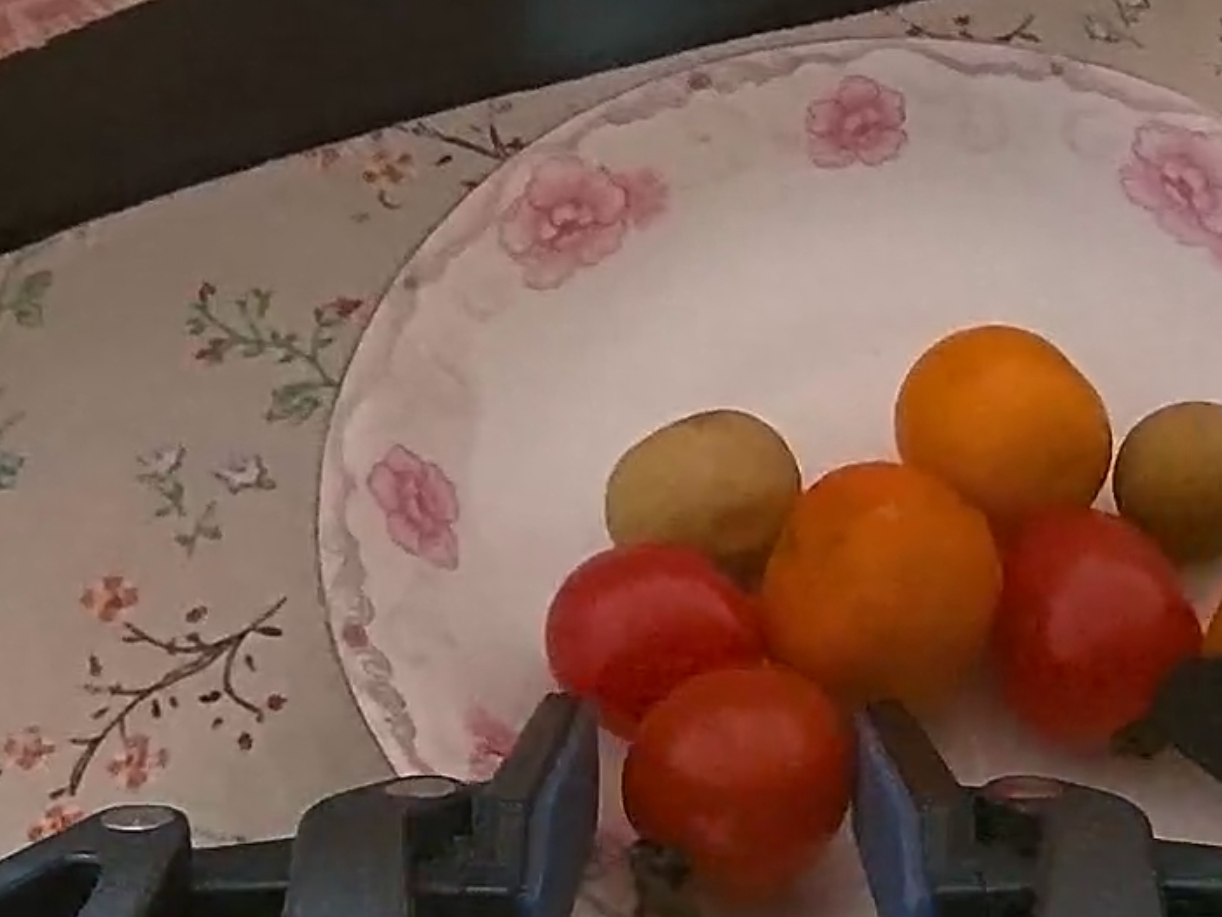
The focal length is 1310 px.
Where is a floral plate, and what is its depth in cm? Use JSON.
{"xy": [758, 229], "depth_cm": 24.6}
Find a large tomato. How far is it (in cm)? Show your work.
Location: (739, 765)
Edge pixels: (657, 706), (830, 836)
Span in pixels = √((830 − 657)² + (836 − 706)²) = 216 px
True span ≈ 2.6 cm
Depth = focal length × true span / span in pixels = 1310 × 2.6 / 216 = 15.8 cm
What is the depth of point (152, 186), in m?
0.277
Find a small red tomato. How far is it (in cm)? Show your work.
Location: (1098, 617)
Edge pixels: (1010, 706), (1147, 536)
Span in pixels = √((1147 − 1010)² + (706 − 536)²) = 218 px
True span ≈ 3.1 cm
Depth = focal length × true span / span in pixels = 1310 × 3.1 / 218 = 18.6 cm
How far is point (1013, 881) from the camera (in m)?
0.102
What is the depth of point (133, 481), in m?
0.234
